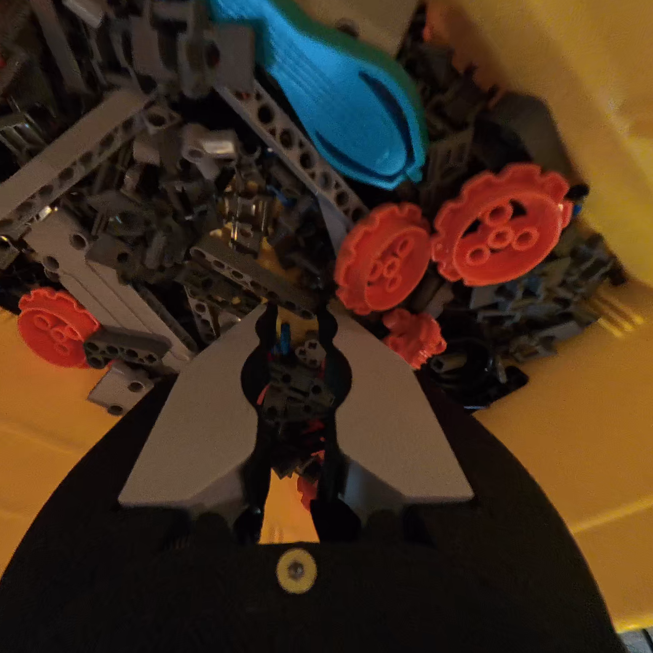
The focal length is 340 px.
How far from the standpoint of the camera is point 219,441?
7.2 centimetres

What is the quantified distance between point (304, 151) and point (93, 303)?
0.332 feet

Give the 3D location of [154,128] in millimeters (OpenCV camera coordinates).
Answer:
(-50, -56, 94)

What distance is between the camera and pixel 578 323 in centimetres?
14.6

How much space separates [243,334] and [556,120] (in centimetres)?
10.4

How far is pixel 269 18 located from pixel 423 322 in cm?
10.3

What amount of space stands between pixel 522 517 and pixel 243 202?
0.356ft

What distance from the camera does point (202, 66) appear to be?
76 millimetres

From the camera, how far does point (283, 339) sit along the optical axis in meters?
0.152

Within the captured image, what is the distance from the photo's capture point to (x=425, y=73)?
9.8 centimetres

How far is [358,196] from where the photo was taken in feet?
0.378

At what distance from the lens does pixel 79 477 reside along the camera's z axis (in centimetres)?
6.3

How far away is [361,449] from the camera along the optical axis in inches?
2.88

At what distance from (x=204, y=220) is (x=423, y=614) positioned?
0.114 metres

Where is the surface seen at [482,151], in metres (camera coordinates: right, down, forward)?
(0.046, -0.052, 0.107)

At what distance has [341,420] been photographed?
8.0cm

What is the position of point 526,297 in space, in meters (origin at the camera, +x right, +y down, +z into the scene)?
(0.074, -0.011, 0.135)

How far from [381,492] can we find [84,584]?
5.1 centimetres
